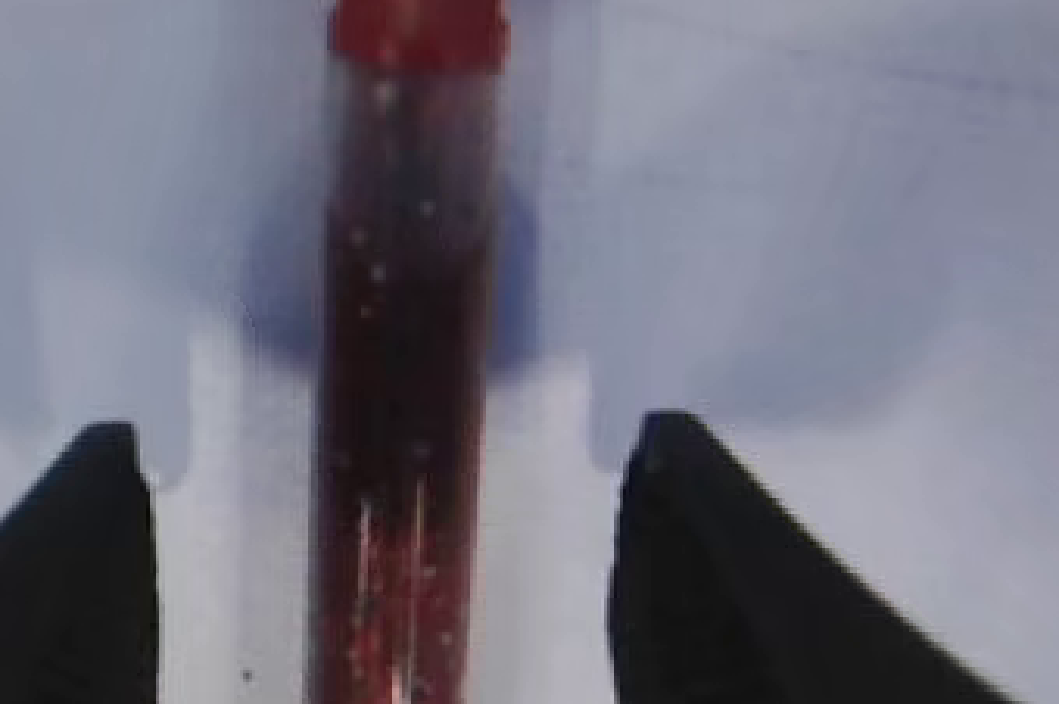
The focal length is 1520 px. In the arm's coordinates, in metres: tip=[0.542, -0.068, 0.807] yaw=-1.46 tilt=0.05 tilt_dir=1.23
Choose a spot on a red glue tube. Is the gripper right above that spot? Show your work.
Red glue tube: at (403, 481)
Spot straight below the gripper: (378, 451)
Gap right in the image ≈ 0.003 m
Gap up in the image ≈ -0.002 m
Image right, in the arm's axes = (cos(yaw), sin(yaw)) = (cos(-1.46), sin(-1.46)) = (0.111, -0.994)
Image up, in the arm's axes = (-sin(yaw), cos(yaw)) = (0.994, 0.111)
Move = gap right × image right + gap up × image up = 0.003 × (0.111, -0.994) + (-0.002) × (0.994, 0.111) = (-0.002, -0.003) m
Target = tip + move = (0.542, -0.068) + (-0.002, -0.003) = (0.540, -0.071) m
Distance to move = √((-0.002)² + (-0.003)²) = 0.004 m
Lined up (within 0.02 m)? 0.004 < 0.02, so yes
